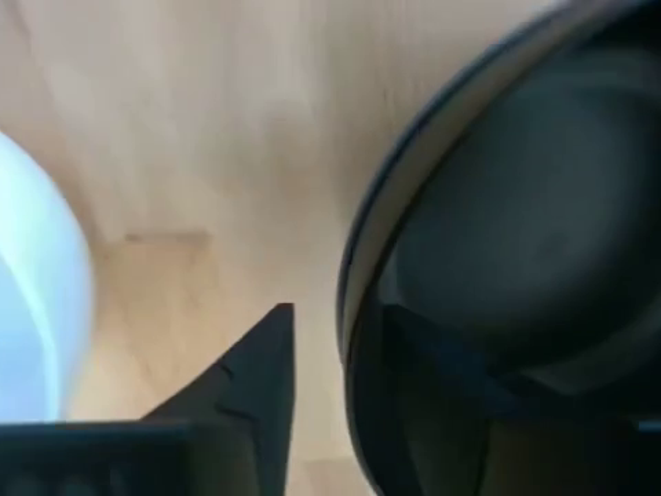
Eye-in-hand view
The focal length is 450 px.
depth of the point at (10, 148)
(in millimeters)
146 millimeters.
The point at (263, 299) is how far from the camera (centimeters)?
19.0 centimeters.
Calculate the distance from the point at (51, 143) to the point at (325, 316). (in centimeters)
12.8 centimeters.
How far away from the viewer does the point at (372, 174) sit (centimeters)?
17.1 centimeters.
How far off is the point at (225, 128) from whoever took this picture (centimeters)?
16.4 centimeters.
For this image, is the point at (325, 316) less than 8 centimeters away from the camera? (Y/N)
N.
